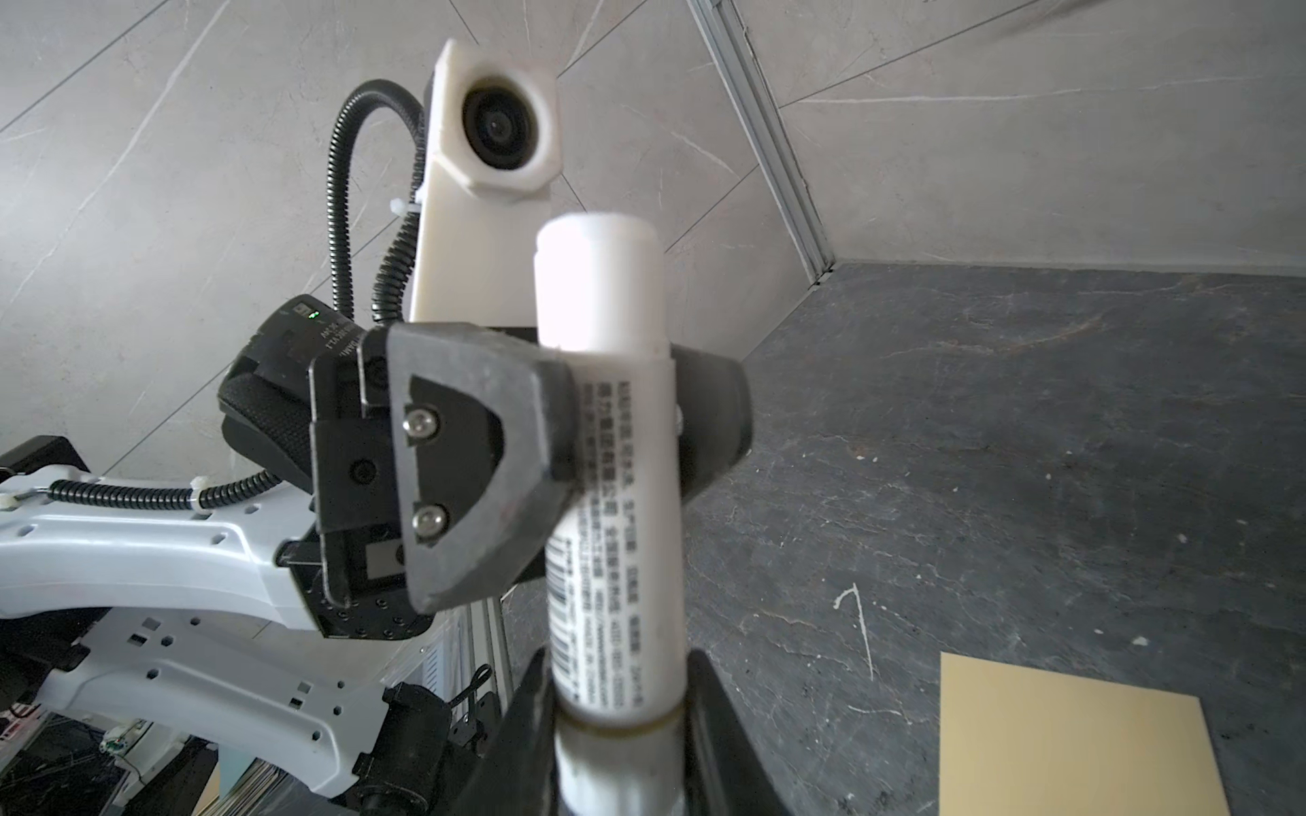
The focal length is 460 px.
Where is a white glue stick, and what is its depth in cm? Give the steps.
Pixel: (614, 548)
Edges: (563, 517), (680, 512)
Span in the image = √((680 - 563)² + (517 - 512)²) = 117 px
Physical span ≈ 1.7 cm
Depth = focal length · physical span / span in the image = 460 · 1.7 / 117 = 6.7 cm
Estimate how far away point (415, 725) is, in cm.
39.2
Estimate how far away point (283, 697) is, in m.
0.339
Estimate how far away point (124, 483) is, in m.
0.234
